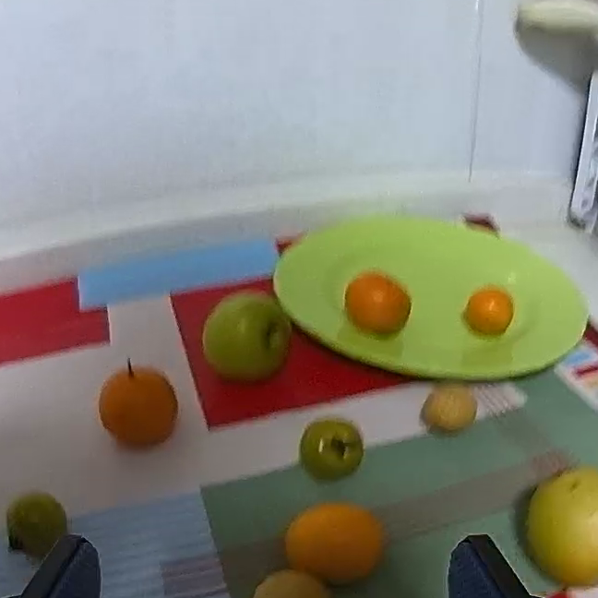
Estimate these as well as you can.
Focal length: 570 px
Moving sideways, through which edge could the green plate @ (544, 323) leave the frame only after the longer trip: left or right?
Left

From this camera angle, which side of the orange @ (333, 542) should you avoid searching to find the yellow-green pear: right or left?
Left

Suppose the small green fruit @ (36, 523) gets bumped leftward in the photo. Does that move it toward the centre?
No

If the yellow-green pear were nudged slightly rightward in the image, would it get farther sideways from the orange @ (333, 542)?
Yes

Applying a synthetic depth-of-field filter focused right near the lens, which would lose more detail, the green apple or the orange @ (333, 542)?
The green apple

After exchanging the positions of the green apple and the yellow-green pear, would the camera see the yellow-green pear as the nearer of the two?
No

